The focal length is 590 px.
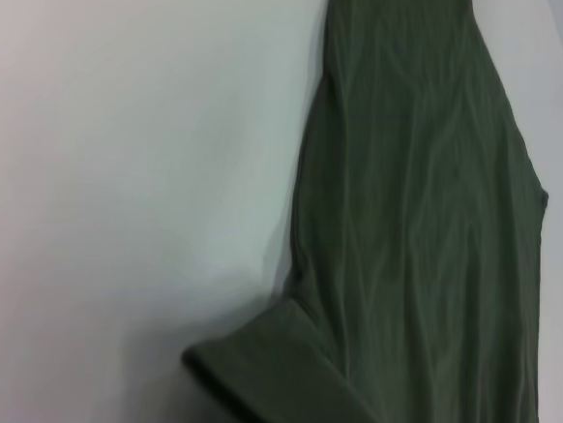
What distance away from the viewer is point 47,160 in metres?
0.186

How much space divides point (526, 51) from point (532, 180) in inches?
7.96

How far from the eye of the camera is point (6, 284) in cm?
17.0

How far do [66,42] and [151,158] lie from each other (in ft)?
0.164

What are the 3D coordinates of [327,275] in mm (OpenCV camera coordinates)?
(24, 34, 315)

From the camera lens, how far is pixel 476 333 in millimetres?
492

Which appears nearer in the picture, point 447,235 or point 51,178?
point 51,178

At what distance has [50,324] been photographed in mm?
180

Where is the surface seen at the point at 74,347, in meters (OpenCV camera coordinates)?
(-0.066, 0.043, 0.186)

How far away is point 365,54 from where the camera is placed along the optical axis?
0.390m

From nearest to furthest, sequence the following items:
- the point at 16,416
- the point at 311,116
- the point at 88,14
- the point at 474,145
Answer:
the point at 16,416 → the point at 88,14 → the point at 311,116 → the point at 474,145

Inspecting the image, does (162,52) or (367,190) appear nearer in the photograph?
(162,52)

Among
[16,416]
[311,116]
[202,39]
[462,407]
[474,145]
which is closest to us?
[16,416]

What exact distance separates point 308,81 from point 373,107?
0.253 ft

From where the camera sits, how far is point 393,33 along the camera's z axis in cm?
43.7

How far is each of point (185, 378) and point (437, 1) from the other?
1.419ft

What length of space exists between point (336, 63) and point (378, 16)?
0.290 ft

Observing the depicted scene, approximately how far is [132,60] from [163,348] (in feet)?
0.354

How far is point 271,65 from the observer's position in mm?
298

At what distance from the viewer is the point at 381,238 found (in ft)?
1.231

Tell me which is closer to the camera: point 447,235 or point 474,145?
point 447,235

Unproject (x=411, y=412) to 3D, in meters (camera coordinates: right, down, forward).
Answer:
(0.080, 0.124, 0.369)

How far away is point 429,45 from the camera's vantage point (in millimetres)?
500
